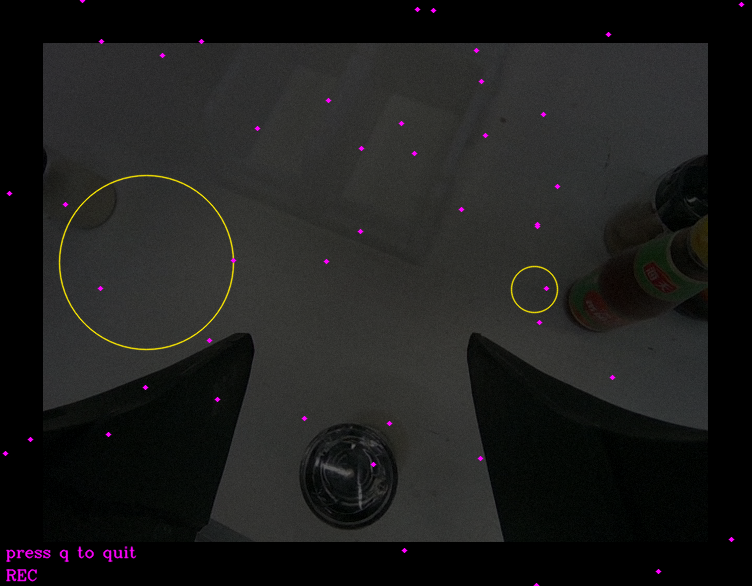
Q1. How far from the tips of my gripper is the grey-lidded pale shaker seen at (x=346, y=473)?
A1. ~5.3 inches

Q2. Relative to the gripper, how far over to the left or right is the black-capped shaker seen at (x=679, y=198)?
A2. Right 8.6 inches

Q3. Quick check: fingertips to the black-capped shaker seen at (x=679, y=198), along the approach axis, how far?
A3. ~6.1 inches

